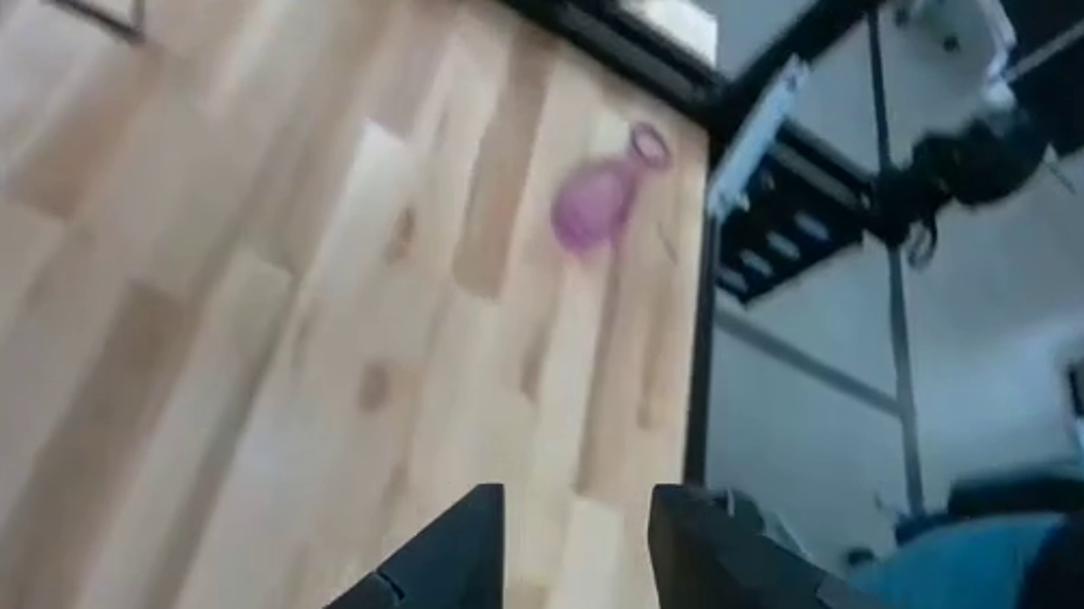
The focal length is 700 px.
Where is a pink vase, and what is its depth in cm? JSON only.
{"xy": [594, 204], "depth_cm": 53.8}
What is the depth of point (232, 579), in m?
0.376
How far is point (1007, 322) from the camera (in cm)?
284.4
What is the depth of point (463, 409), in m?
0.479
